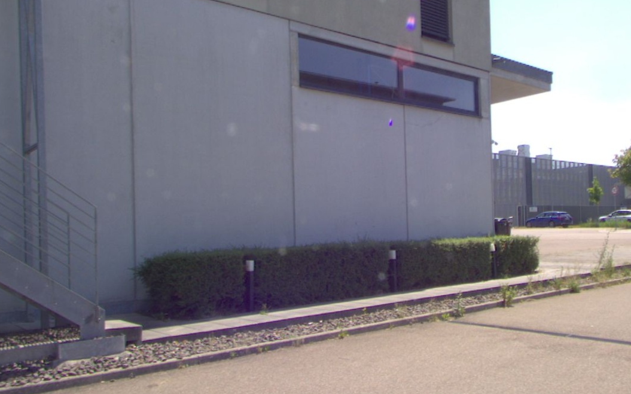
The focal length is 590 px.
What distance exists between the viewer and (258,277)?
8.83 m

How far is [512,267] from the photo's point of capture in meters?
12.6

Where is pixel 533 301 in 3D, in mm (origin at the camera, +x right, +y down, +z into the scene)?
(3925, 1799, 10242)

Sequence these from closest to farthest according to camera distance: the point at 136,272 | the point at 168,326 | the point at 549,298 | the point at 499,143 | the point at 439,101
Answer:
the point at 168,326, the point at 136,272, the point at 549,298, the point at 499,143, the point at 439,101

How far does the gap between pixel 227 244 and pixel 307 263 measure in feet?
4.81

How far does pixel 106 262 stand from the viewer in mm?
8673

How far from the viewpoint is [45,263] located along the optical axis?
7268 mm

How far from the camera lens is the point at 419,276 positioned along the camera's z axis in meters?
10.8

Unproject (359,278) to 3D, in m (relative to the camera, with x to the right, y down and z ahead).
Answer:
(0.76, 1.34, 9.95)

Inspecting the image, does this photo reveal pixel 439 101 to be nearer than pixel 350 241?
No

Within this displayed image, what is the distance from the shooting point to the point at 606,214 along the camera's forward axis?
5996 centimetres

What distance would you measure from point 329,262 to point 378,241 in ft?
3.98

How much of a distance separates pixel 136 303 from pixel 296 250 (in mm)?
2467

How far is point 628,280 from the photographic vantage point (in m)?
12.5

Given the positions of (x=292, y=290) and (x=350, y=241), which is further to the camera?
(x=350, y=241)

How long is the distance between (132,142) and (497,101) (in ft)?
39.1

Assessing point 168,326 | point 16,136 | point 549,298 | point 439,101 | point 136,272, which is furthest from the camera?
point 439,101

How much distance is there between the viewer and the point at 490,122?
14269 millimetres

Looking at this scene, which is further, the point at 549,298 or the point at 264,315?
the point at 549,298

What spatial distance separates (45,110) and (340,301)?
4903mm

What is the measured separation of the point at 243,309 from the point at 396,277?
2.97 meters

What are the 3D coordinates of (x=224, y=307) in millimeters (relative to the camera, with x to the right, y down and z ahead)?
(-1303, 1541, 8588)

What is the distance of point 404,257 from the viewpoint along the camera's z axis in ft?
34.6
